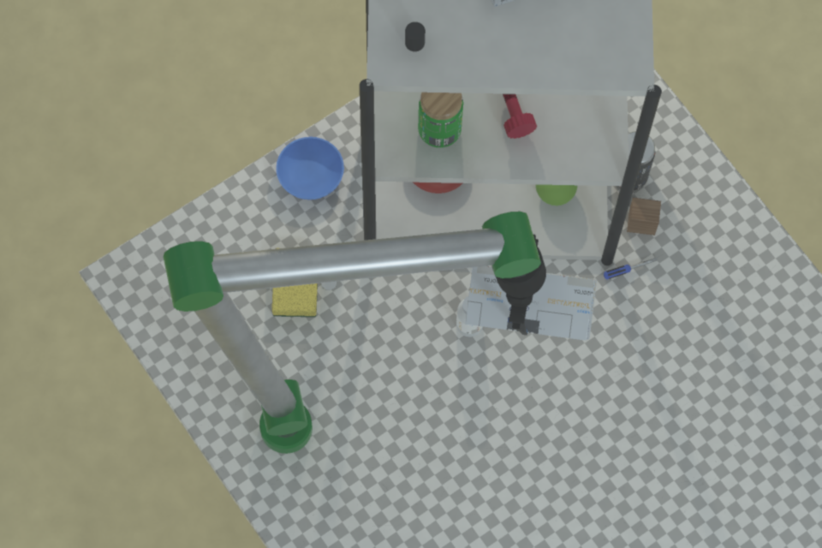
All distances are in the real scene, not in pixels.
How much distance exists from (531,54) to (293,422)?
721mm

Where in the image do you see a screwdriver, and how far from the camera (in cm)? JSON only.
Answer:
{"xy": [625, 269], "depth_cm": 342.7}

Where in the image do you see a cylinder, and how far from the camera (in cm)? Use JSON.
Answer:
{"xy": [414, 36], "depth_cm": 281.9}

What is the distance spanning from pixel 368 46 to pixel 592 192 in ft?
2.42

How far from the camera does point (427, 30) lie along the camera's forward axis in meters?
2.86

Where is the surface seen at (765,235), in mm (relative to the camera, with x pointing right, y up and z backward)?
(594, 65, -3467)

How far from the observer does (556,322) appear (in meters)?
3.00

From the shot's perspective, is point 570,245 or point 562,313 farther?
point 570,245

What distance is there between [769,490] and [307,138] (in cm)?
95.7

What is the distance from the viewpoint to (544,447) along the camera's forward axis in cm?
333.6

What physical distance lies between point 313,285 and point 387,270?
71.9 centimetres

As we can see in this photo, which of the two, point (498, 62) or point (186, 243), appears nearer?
point (186, 243)

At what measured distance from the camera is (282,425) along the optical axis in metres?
3.19

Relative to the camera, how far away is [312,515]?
3.29m

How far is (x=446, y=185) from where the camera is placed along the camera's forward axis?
346.6 centimetres

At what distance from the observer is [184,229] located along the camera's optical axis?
11.350 ft

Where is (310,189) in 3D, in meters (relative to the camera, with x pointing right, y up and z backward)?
(-0.169, 0.142, -3.483)

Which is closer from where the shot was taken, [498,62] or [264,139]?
[498,62]

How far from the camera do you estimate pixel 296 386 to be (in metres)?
3.22
